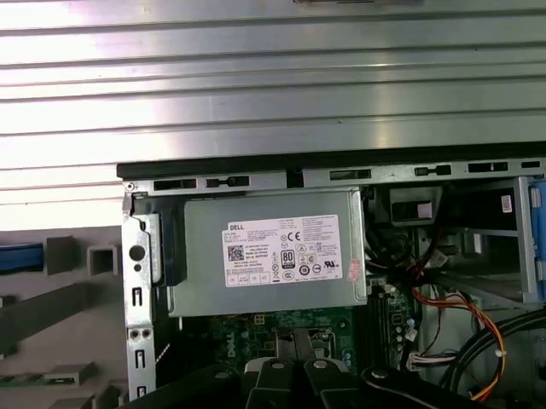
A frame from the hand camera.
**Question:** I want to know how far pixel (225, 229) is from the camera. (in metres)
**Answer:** 0.221

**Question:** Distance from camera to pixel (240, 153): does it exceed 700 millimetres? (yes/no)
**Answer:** No

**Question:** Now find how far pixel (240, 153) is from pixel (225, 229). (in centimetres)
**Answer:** 17.9

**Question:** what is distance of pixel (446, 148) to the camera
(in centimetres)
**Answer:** 21.7

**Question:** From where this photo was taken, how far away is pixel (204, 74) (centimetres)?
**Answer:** 38.5

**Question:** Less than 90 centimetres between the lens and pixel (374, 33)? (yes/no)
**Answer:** Yes

